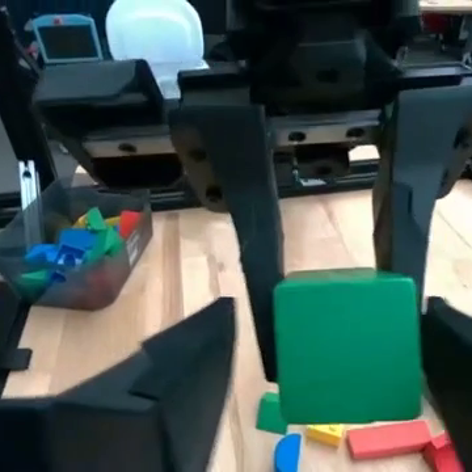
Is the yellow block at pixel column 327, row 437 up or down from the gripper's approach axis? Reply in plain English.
Move down.

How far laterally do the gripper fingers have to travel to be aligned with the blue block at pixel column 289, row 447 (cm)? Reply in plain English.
Roughly 1.2 cm to the left.

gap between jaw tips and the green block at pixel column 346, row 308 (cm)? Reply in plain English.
2.0 cm in a straight line.

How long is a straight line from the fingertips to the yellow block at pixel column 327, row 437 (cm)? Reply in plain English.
Roughly 32.8 cm.

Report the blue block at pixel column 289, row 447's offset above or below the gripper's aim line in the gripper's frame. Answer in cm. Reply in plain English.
Move 24.7 cm down.

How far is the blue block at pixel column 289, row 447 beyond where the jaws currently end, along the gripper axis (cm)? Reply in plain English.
I'd say 18.9 cm.

